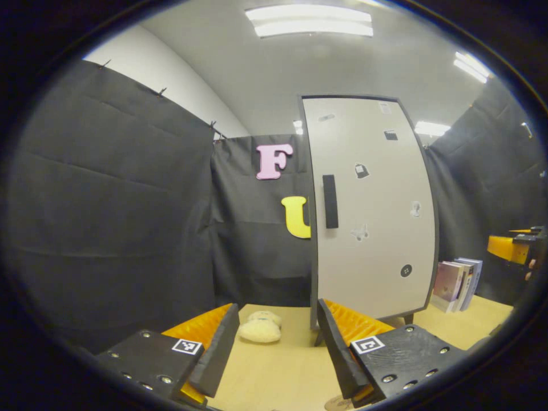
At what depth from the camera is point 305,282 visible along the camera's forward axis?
101.7 cm

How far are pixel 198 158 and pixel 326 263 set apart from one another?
1.159 meters

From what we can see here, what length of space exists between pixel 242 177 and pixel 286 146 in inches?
18.16

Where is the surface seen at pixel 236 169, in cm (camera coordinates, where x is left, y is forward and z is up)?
(28.8, 136.1, 31.8)

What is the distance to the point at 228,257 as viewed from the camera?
1125 mm

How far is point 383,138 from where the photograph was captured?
46.2 cm

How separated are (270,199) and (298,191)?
0.207 m

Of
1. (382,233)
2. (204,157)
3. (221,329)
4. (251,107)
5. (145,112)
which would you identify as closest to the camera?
(221,329)

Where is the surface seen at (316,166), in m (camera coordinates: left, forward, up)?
(-0.121, 0.497, 0.124)

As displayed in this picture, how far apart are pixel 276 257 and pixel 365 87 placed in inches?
106.93

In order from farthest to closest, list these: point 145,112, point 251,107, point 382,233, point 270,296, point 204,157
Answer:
point 251,107 > point 204,157 > point 270,296 > point 145,112 > point 382,233

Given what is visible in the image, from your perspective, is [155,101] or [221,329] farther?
[155,101]

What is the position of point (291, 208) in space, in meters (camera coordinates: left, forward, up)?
(-0.122, 1.229, -0.020)

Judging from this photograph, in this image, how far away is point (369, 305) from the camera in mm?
393

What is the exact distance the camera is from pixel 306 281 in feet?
3.342

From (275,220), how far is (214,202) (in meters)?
0.446

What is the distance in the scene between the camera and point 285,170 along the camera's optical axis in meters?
1.363

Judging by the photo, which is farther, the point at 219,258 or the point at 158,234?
the point at 219,258

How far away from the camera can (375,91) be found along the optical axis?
184.5cm

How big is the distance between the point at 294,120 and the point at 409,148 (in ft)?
9.501

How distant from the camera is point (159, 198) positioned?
2.739 feet

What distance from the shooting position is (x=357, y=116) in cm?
49.9

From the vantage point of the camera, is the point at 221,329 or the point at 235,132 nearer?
the point at 221,329
